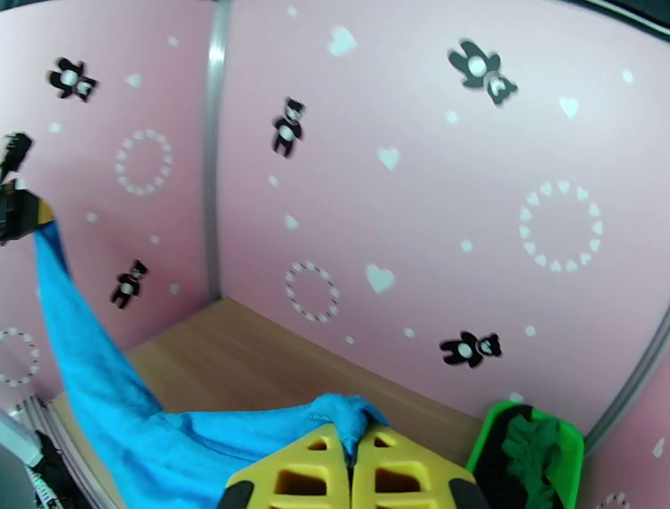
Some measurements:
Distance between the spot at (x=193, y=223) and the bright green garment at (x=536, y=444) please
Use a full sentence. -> The real-world distance between the spot at (x=193, y=223) and the bright green garment at (x=536, y=444) is approximately 1.076 m.
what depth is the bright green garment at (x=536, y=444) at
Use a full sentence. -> Seen from the camera, the bright green garment at (x=536, y=444) lies at a depth of 0.598 m.
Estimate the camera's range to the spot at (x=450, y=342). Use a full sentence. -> The camera depth at the spot at (x=450, y=342) is 0.752 m.
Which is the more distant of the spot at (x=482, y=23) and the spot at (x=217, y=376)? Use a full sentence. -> In terms of distance to the camera, between the spot at (x=482, y=23) and the spot at (x=217, y=376) the larger belongs to the spot at (x=217, y=376).
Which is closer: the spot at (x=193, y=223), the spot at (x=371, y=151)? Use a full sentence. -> Of the two, the spot at (x=193, y=223) and the spot at (x=371, y=151), the one nearest the camera is the spot at (x=371, y=151).
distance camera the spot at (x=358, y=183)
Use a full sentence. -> From the lens, the spot at (x=358, y=183) is about 0.747 m away.
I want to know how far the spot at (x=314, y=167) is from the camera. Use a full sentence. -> The distance from the camera to the spot at (x=314, y=167) comes out to 0.791 m.
